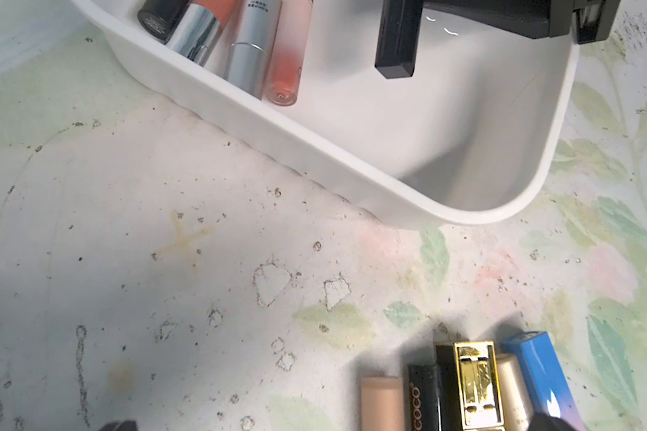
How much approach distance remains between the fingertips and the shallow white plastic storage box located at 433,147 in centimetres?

18.0 cm

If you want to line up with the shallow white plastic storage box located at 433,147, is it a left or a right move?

Right

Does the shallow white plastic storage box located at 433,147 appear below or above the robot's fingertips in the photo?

Above

